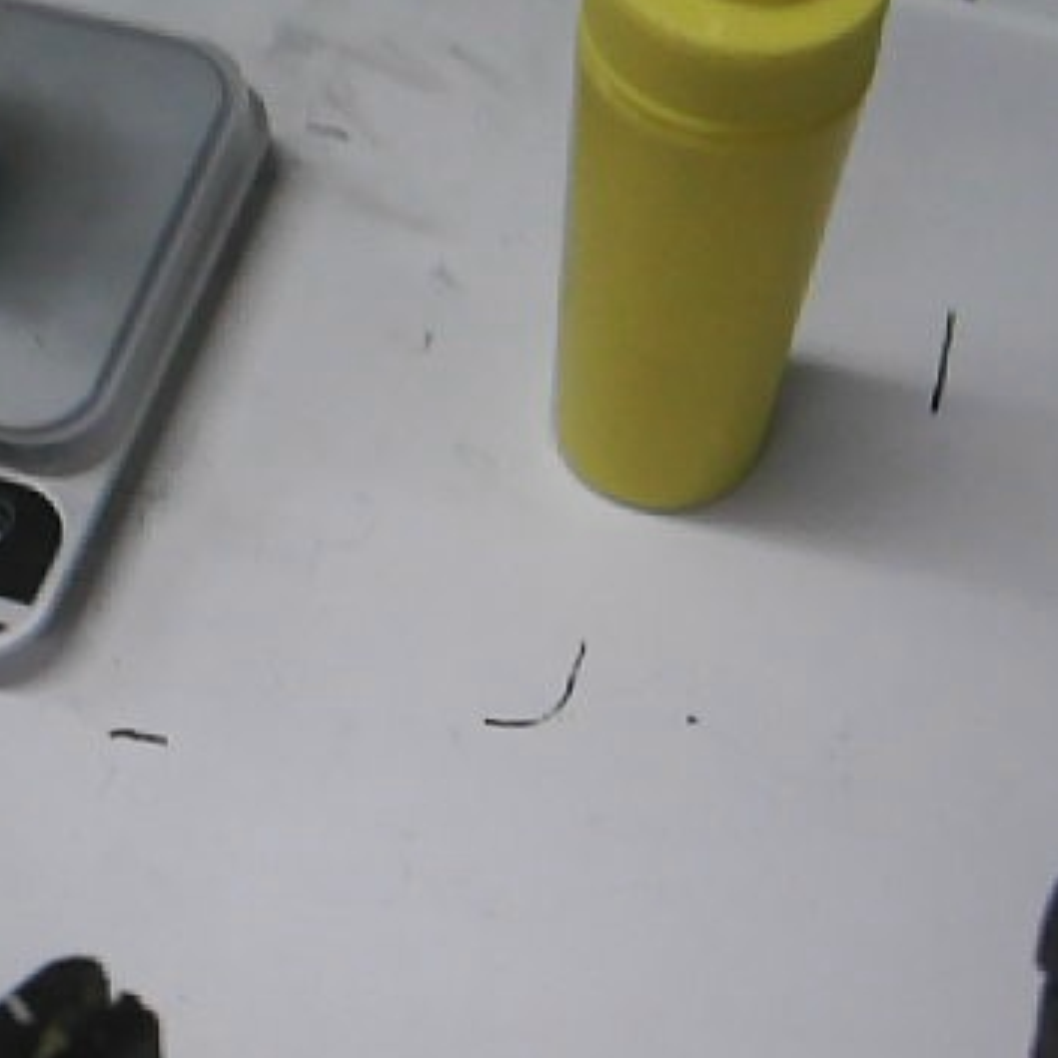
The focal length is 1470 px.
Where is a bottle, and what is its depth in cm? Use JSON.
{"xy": [723, 76], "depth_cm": 28.0}
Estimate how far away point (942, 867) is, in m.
0.386
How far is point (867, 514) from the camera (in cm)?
43.3
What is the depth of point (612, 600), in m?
0.416
